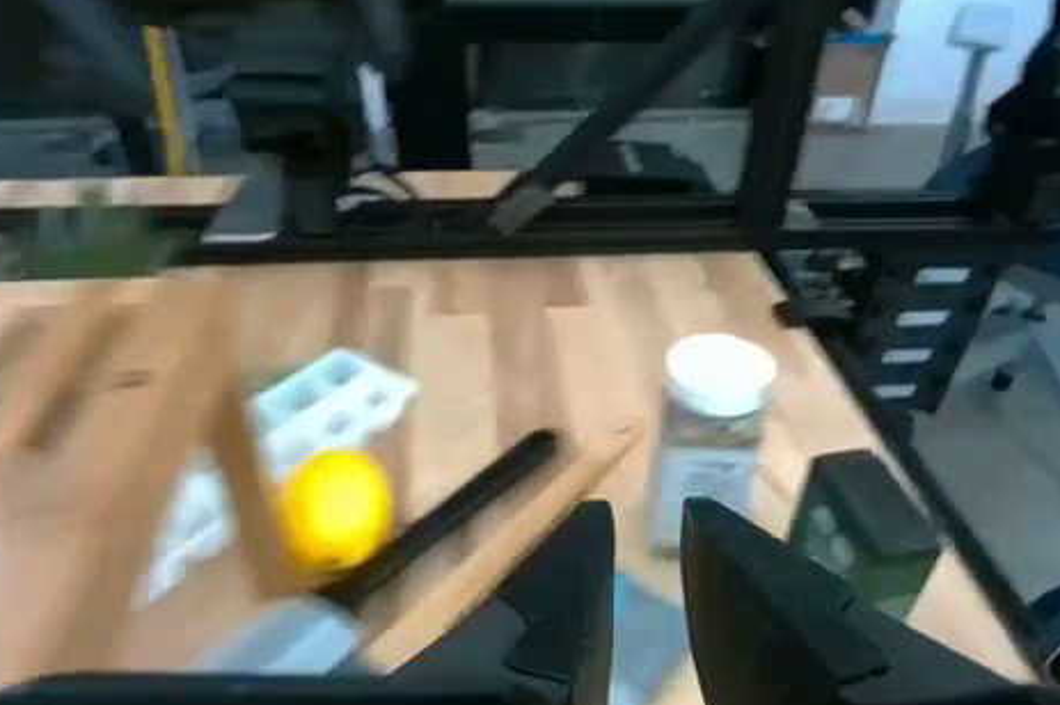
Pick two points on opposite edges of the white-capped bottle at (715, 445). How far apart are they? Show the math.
True span ≈ 4.4 cm
Opposite edges: (660, 439), (760, 451)
Span in pixels = √((760 - 660)² + (451 - 439)²) = 101 px
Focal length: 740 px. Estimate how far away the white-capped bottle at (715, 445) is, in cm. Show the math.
Distance = focal length · true span / span in pixels = 740 · 4.4 / 101 = 32.2 cm
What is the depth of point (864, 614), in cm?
6.8
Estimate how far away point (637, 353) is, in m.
0.518
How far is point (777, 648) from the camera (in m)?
0.065
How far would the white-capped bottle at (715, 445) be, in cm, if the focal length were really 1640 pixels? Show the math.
Distance = focal length · true span / span in pixels = 1640 · 4.4 / 101 = 71.4 cm
